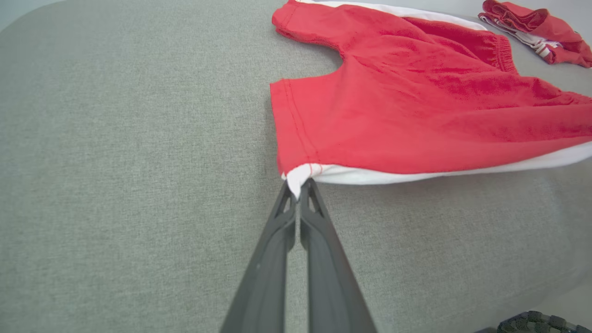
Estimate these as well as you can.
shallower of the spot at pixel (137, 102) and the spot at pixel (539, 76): spot at pixel (137, 102)
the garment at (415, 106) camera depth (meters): 0.21
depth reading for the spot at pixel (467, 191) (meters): 0.19
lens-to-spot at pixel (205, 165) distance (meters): 0.17
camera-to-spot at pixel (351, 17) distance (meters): 0.28
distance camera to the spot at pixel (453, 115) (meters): 0.20
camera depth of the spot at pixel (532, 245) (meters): 0.18
